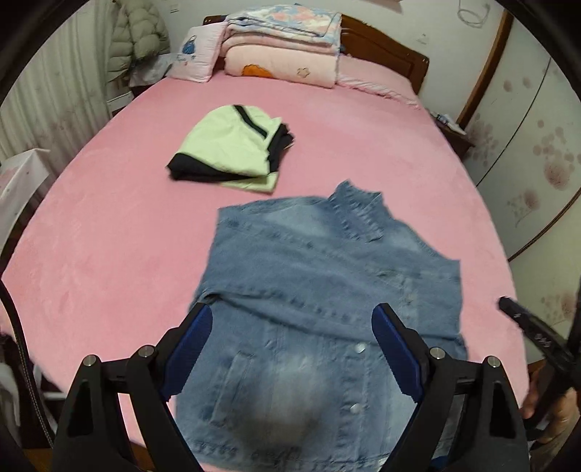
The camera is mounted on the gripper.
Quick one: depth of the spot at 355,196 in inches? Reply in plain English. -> Close to 19.8 inches.
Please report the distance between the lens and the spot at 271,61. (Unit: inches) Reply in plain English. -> Close to 33.5 inches.
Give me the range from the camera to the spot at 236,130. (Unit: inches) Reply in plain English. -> The camera is 21.0 inches from the spot at 236,130.
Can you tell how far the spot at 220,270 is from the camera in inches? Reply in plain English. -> I'd estimate 14.0 inches.
